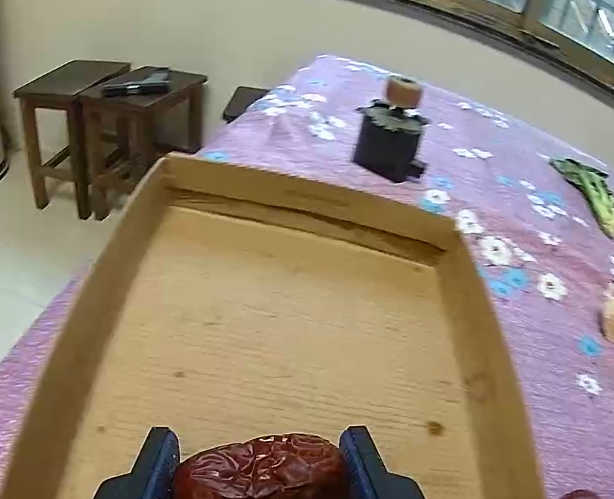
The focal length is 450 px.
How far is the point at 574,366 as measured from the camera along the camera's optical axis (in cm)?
27.1

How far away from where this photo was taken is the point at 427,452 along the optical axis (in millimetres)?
195

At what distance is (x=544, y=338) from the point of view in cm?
28.8

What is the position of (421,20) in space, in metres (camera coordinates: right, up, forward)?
(0.354, 0.695, 1.202)

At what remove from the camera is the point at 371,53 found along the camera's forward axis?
1.290m

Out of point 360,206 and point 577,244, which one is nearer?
point 360,206

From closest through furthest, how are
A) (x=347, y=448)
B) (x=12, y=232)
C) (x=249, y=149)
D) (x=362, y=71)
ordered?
(x=347, y=448)
(x=249, y=149)
(x=362, y=71)
(x=12, y=232)

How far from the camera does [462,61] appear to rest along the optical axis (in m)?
1.236

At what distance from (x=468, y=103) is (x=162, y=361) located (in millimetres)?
678

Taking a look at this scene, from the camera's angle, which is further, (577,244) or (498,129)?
(498,129)

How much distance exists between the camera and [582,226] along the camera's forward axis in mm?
454

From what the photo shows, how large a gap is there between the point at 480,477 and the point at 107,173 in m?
1.471

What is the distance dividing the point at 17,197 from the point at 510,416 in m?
1.790

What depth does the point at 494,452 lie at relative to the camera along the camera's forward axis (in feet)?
0.632

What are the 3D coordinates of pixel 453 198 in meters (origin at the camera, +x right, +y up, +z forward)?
(0.134, 0.049, 0.399)

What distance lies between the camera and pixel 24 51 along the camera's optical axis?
1455mm

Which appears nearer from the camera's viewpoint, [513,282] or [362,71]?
[513,282]

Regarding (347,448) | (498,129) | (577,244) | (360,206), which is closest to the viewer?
(347,448)

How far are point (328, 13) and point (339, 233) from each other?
1182 mm

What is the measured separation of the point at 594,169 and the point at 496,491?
0.565 meters

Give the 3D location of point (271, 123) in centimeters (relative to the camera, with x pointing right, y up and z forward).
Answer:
(-3.2, 12.4, 43.0)

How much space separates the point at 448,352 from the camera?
0.254 m

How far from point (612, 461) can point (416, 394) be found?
0.148m
